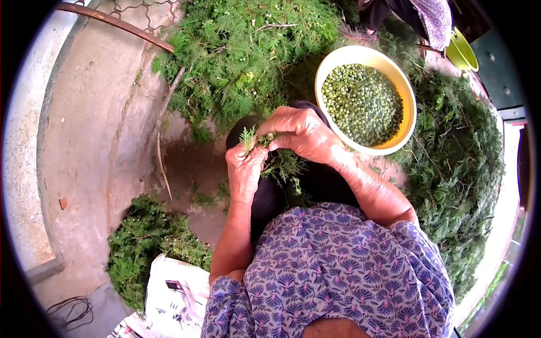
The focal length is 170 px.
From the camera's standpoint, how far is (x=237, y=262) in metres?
0.30

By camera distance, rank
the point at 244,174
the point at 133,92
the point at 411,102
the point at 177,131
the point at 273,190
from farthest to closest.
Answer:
the point at 177,131
the point at 133,92
the point at 411,102
the point at 273,190
the point at 244,174

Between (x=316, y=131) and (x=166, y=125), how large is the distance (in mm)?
898

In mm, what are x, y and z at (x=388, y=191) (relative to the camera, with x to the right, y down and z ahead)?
(206, 39, 238)

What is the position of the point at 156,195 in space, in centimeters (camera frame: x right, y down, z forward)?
(-66.3, 16.6, 87.6)

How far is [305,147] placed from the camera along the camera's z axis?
23.6 centimetres

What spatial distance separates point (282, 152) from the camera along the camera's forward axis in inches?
11.50

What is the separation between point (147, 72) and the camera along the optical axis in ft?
2.00

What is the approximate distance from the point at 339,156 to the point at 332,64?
619mm

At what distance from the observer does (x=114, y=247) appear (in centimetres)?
68.0

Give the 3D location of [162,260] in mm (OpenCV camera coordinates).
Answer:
(-529, 467, 670)

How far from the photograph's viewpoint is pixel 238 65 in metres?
0.66

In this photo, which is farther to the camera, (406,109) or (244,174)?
(406,109)

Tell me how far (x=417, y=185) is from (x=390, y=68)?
58.9 cm

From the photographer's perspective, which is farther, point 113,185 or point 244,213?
point 113,185

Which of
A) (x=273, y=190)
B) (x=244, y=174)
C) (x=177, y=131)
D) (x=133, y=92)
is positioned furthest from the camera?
(x=177, y=131)

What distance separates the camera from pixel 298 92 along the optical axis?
69.1 cm

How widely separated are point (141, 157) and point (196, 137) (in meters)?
0.40

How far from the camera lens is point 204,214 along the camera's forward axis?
0.85 m

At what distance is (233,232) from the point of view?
0.29 metres

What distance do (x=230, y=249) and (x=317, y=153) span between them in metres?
0.23

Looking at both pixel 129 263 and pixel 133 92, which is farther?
pixel 129 263

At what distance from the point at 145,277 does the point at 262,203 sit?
0.98 meters
